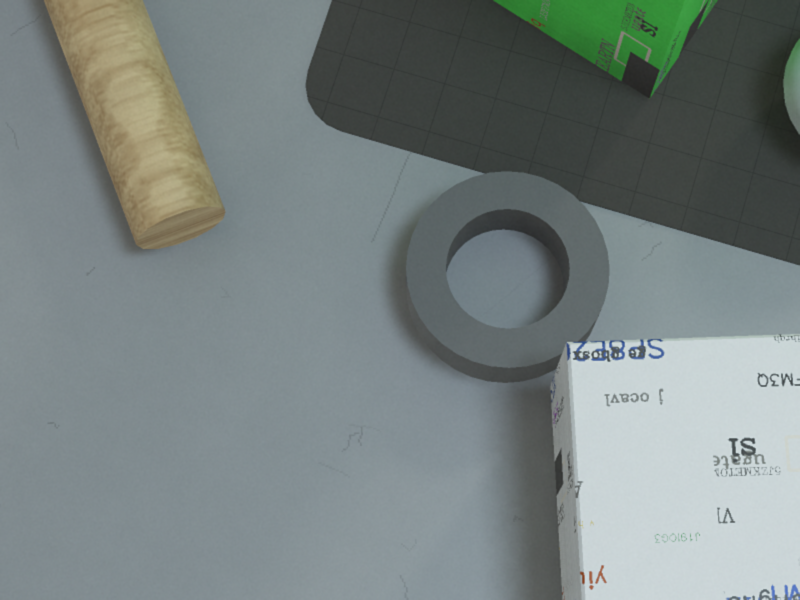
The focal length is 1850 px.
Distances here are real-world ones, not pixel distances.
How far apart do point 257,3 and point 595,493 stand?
17.7 centimetres

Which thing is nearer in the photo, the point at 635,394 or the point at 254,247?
the point at 635,394

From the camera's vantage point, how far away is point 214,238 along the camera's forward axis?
19.65 inches

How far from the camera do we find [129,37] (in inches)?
19.20

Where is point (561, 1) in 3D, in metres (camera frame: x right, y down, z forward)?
(0.043, -0.079, 0.487)

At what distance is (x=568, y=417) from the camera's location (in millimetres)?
439

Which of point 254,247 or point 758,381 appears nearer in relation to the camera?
point 758,381

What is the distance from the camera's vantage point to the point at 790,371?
0.43 metres

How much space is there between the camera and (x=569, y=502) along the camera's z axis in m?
0.44

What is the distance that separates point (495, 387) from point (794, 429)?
8.8cm

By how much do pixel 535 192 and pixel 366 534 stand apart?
9.9cm

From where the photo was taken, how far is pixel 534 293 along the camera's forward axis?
1.624 feet

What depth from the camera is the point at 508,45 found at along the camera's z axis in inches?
20.15

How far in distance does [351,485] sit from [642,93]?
0.439 feet

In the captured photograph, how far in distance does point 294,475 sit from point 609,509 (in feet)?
0.31

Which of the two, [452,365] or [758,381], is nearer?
[758,381]

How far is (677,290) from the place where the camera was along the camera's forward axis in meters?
0.49

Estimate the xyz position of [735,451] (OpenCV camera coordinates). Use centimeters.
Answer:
(7.8, 3.5, 43.0)

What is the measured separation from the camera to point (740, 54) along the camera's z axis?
0.51 m

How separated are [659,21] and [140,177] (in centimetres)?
13.8

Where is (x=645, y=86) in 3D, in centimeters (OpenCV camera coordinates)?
(6.7, -5.8, 50.1)
